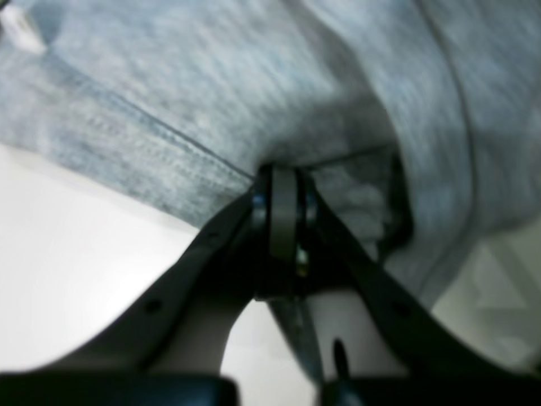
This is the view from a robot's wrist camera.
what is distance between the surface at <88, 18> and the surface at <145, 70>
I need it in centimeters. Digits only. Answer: 2.9
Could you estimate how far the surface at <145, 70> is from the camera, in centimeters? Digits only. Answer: 11.7
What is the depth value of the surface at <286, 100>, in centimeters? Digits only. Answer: 11.5
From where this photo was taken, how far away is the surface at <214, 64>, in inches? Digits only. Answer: 4.6
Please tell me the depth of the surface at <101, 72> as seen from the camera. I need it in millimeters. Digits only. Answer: 113
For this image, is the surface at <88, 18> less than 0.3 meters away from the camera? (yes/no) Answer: yes
